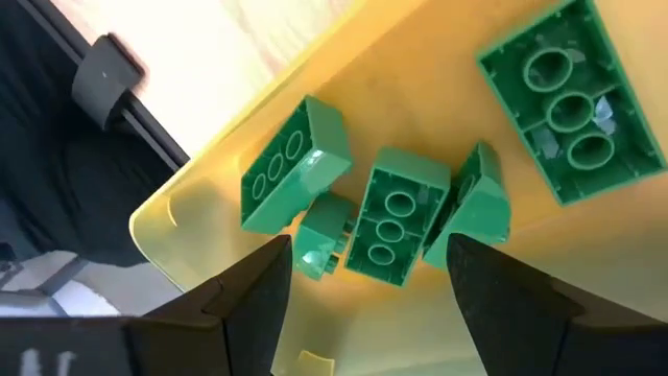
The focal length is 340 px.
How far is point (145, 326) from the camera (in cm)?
3.9
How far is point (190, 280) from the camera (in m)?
0.158
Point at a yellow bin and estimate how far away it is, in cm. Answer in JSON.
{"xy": [388, 67], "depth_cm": 14.1}
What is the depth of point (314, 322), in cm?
20.3
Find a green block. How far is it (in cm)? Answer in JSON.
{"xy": [553, 71], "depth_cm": 10.5}
